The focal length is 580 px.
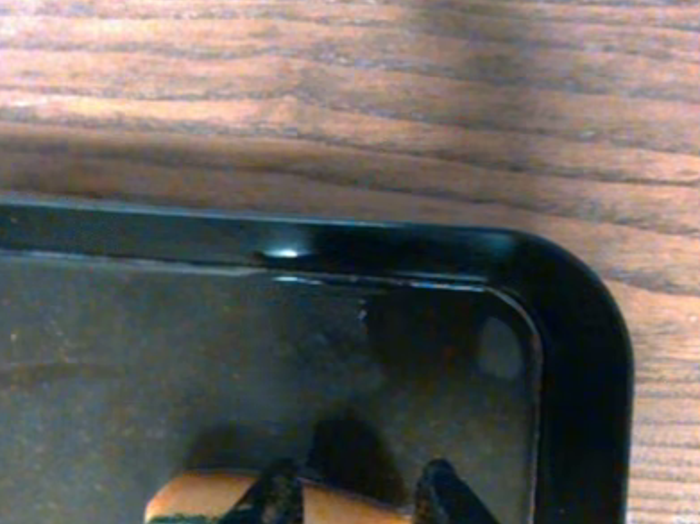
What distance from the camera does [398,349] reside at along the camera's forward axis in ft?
0.470

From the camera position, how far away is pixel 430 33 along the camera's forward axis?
0.154 metres

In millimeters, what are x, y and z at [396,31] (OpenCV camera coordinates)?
(12, -61, 155)

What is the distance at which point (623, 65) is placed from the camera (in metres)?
0.148

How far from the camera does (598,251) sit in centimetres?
14.4

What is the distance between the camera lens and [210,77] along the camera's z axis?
159 mm

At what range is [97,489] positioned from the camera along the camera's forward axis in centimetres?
14.7

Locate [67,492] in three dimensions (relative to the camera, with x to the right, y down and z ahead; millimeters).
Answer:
(-73, 60, 148)

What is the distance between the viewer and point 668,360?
0.457 feet

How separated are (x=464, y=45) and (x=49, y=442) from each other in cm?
15.0

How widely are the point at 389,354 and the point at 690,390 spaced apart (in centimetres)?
7.4

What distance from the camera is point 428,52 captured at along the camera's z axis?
0.505 ft

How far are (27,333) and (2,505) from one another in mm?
45

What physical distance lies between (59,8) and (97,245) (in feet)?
0.236

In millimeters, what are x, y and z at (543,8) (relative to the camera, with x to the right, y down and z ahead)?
(50, -66, 152)

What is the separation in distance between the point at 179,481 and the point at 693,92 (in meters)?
0.159

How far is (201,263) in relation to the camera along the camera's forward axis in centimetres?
15.0

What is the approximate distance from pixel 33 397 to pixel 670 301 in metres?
0.164
